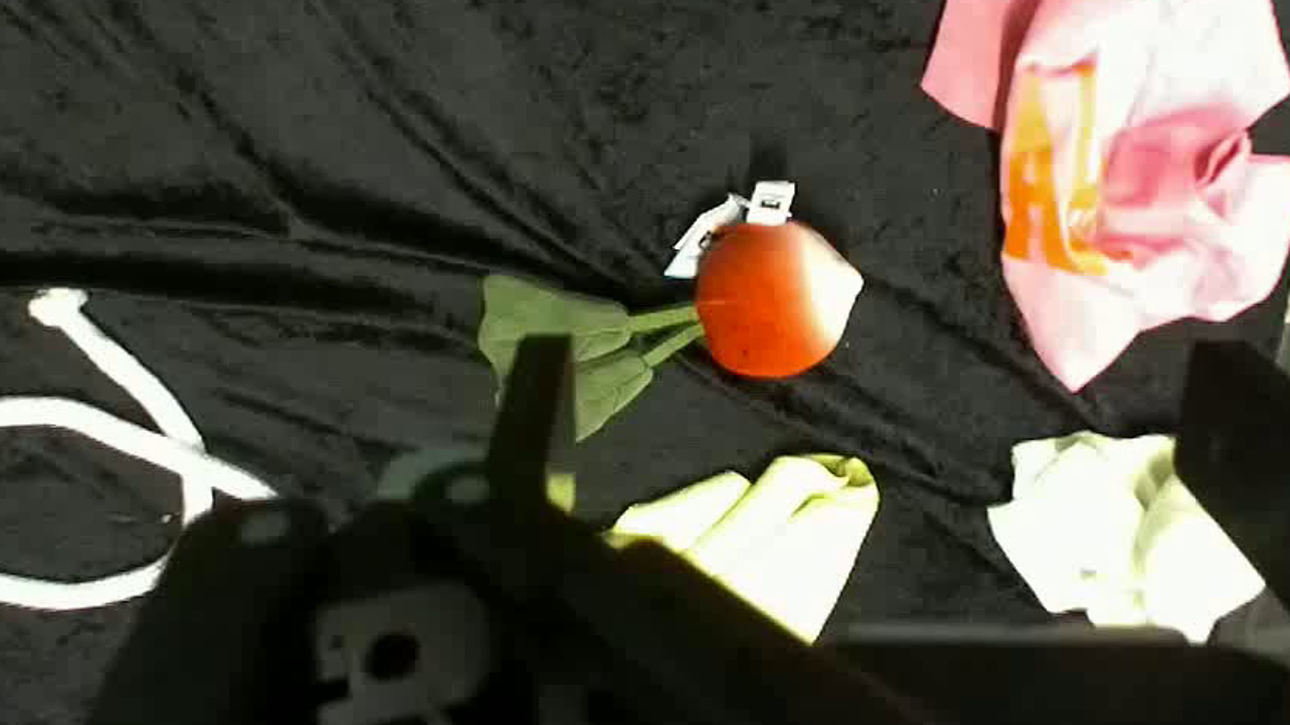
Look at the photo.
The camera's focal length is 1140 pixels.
<question>Regarding the picture, is the pale yellow cloth at (1120, 552) down or up from the red round soft toy?</question>
<answer>Down.</answer>
<question>Is the red round soft toy too wide to go between the gripper's fingers at their full opening of 200 millimetres? (Y/N)</question>
<answer>N.</answer>
<question>Pretend the robot grabs the pale yellow cloth at (1120, 552) and brings it to the red round soft toy. Does the gripper carry it left or right in the frame?</question>
<answer>Left.</answer>
